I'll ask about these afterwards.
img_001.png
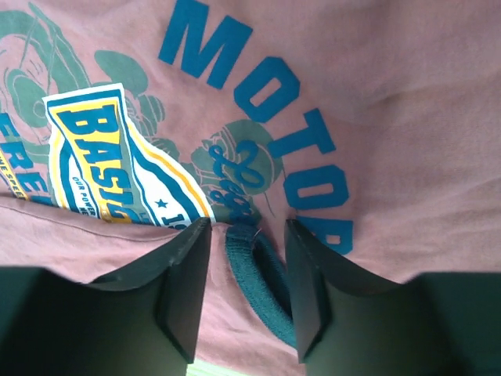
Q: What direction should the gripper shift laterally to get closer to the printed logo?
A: left
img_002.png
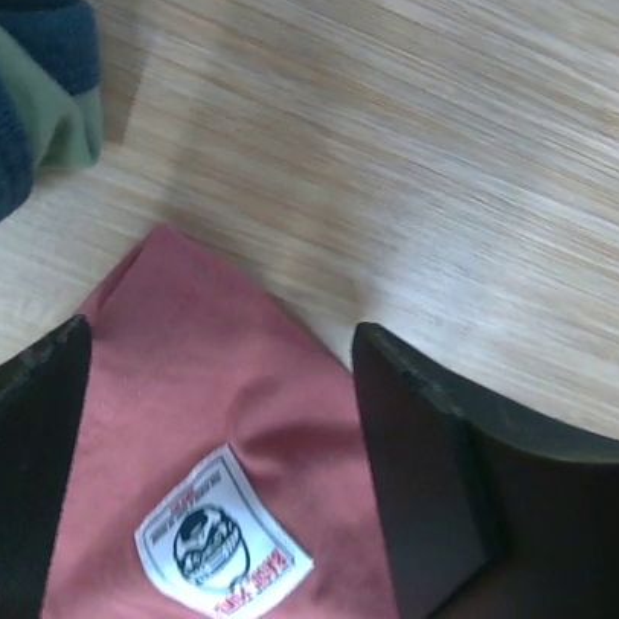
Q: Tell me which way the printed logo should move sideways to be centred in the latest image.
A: right
